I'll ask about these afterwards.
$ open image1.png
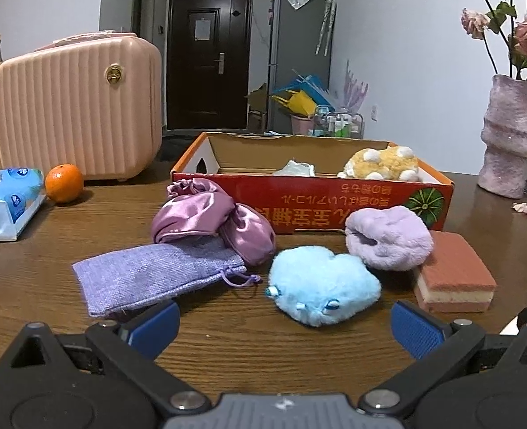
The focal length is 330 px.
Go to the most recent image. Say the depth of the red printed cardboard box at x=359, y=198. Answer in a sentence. The camera sees the red printed cardboard box at x=359, y=198 at a depth of 35.5 centimetres.
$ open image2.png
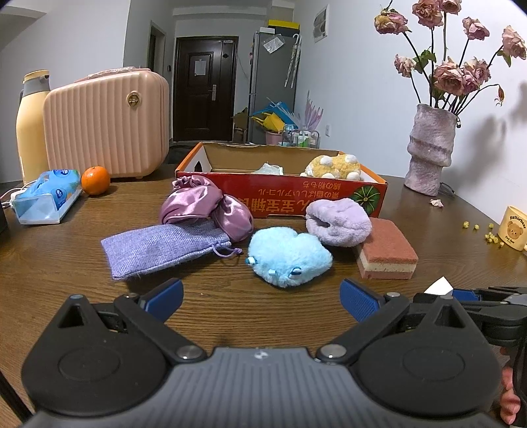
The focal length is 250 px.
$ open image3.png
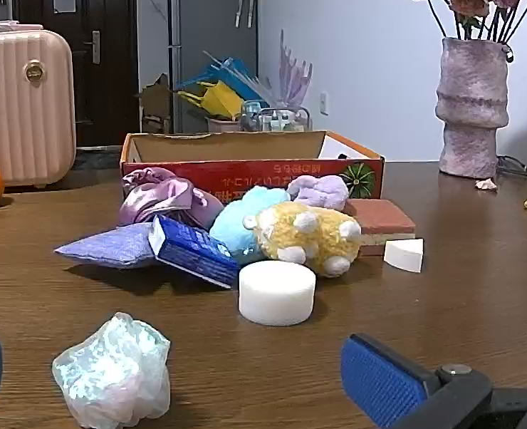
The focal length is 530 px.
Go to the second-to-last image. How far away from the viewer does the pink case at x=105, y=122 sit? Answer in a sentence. In camera coordinates, the pink case at x=105, y=122 has a depth of 40.4 centimetres.
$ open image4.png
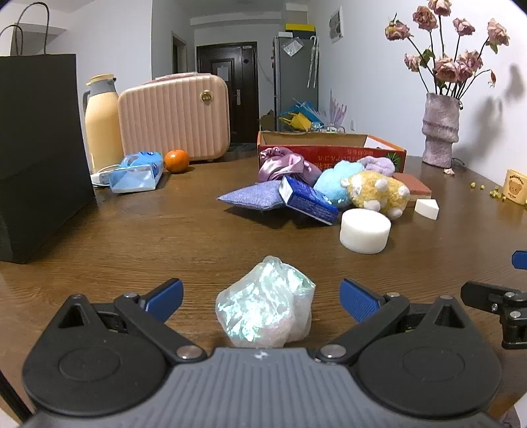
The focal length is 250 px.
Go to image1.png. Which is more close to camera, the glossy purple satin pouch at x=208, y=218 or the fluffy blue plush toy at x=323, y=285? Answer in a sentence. Of the two, the glossy purple satin pouch at x=208, y=218 and the fluffy blue plush toy at x=323, y=285, the one nearest the camera is the fluffy blue plush toy.
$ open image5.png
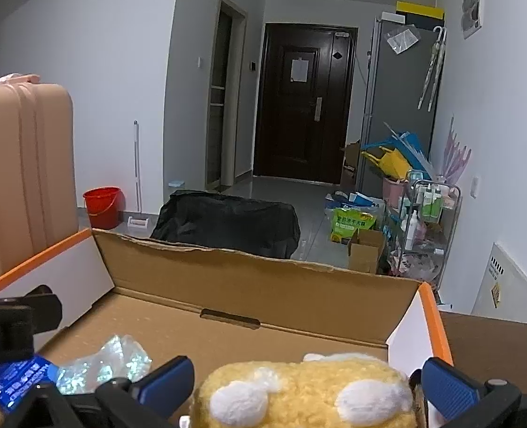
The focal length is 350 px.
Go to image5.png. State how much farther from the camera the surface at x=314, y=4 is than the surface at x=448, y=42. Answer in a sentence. The camera's distance to the surface at x=314, y=4 is greater than its distance to the surface at x=448, y=42 by 180.8 centimetres.
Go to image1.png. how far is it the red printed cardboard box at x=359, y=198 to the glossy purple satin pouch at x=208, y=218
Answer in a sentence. The glossy purple satin pouch at x=208, y=218 lies at a distance from the red printed cardboard box at x=359, y=198 of about 17.3 centimetres.
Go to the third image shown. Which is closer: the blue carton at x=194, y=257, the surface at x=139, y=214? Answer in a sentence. Measured from the camera, the closer of the blue carton at x=194, y=257 and the surface at x=139, y=214 is the blue carton at x=194, y=257.
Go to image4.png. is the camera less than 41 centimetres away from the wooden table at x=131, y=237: Yep
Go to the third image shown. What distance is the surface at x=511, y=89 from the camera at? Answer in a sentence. The depth of the surface at x=511, y=89 is 105.6 centimetres.
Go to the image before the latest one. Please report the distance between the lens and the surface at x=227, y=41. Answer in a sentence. From the look of it, the surface at x=227, y=41 is 381.9 centimetres from the camera.
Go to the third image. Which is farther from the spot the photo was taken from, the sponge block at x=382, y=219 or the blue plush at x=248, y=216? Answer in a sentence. From the camera's viewpoint, the farther of the sponge block at x=382, y=219 and the blue plush at x=248, y=216 is the sponge block.
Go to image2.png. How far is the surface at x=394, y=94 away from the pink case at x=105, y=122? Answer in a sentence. Measured in 3D, the distance from the surface at x=394, y=94 to the pink case at x=105, y=122 is 118.3 centimetres.
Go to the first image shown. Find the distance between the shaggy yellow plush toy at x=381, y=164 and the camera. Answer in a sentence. The distance between the lens and the shaggy yellow plush toy at x=381, y=164 is 39.4 centimetres.
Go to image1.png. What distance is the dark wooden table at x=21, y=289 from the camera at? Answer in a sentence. The camera's distance to the dark wooden table at x=21, y=289 comes out to 25.5 centimetres.
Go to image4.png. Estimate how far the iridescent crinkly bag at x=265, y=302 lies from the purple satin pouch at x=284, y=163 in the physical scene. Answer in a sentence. The iridescent crinkly bag at x=265, y=302 lies at a distance from the purple satin pouch at x=284, y=163 of about 29.0 centimetres.
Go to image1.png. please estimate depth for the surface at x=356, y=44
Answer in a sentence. The depth of the surface at x=356, y=44 is 209.0 centimetres.
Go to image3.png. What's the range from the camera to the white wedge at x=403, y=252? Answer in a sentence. The range from the camera to the white wedge at x=403, y=252 is 51.2 centimetres.
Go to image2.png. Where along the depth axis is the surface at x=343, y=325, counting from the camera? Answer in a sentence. The z-distance from the camera to the surface at x=343, y=325 is 20.3 centimetres.
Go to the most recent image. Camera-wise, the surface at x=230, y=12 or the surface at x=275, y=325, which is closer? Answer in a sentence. Of the surface at x=230, y=12 and the surface at x=275, y=325, the lower depth value goes to the surface at x=275, y=325.
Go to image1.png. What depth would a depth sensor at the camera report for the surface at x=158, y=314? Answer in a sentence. Seen from the camera, the surface at x=158, y=314 lies at a depth of 11.8 centimetres.
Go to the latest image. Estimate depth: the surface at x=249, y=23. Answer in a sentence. The photo places the surface at x=249, y=23 at a depth of 378.5 centimetres.
